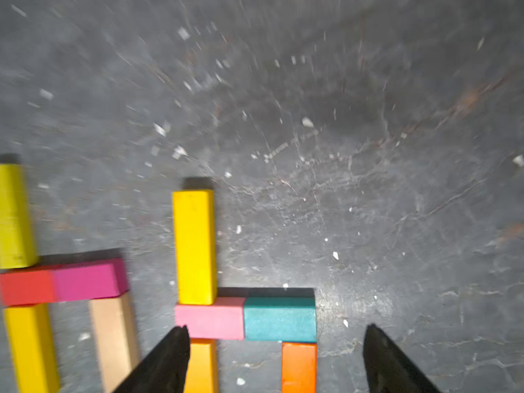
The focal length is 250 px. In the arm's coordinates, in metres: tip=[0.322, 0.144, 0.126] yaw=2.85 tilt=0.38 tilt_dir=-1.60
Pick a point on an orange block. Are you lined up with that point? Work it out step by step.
Orange block: at (299, 352)
Where the gripper would land: (297, 247)
Error right in the image: about 0.002 m
Error up in the image: about -0.079 m
Image right, in the arm's axes = (cos(yaw), sin(yaw)) = (cos(2.85), sin(2.85)) = (-0.958, 0.287)
Image up, in the arm's axes = (-sin(yaw), cos(yaw)) = (-0.287, -0.958)
Move = error right * image right + error up * image up = 0.002 * (-0.958, 0.287) + (-0.079) * (-0.287, -0.958) = (0.021, 0.076) m
New position = tip + move = (0.322, 0.144) + (0.021, 0.076) = (0.343, 0.220) m
Distance to move = sqrt(0.021^2 + 0.076^2) = 0.079 m
Lined up (within 0.02 m)? 0.079 >= 0.02, so no
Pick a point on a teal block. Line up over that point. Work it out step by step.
Teal block: at (276, 318)
Where the gripper would land: (297, 247)
Error right in the image: about -0.016 m
Error up in the image: about -0.051 m
Image right, in the arm's axes = (cos(yaw), sin(yaw)) = (cos(2.85), sin(2.85)) = (-0.958, 0.287)
Image up, in the arm's axes = (-sin(yaw), cos(yaw)) = (-0.287, -0.958)
Move = error right * image right + error up * image up = -0.016 * (-0.958, 0.287) + (-0.051) * (-0.287, -0.958) = (0.030, 0.044) m
New position = tip + move = (0.322, 0.144) + (0.030, 0.044) = (0.352, 0.188) m
Distance to move = sqrt(0.030^2 + 0.044^2) = 0.053 m
Already lined up (within 0.02 m)? 0.053 >= 0.02, so no
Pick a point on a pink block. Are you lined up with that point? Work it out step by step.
Pink block: at (214, 321)
Where the gripper would land: (297, 247)
Error right in the image: about -0.067 m
Error up in the image: about -0.056 m
Image right, in the arm's axes = (cos(yaw), sin(yaw)) = (cos(2.85), sin(2.85)) = (-0.958, 0.287)
Image up, in the arm's axes = (-sin(yaw), cos(yaw)) = (-0.287, -0.958)
Move = error right * image right + error up * image up = -0.067 * (-0.958, 0.287) + (-0.056) * (-0.287, -0.958) = (0.080, 0.034) m
New position = tip + move = (0.322, 0.144) + (0.080, 0.034) = (0.402, 0.178) m
Distance to move = sqrt(0.080^2 + 0.034^2) = 0.087 m
Lined up (within 0.02 m)? 0.087 >= 0.02, so no
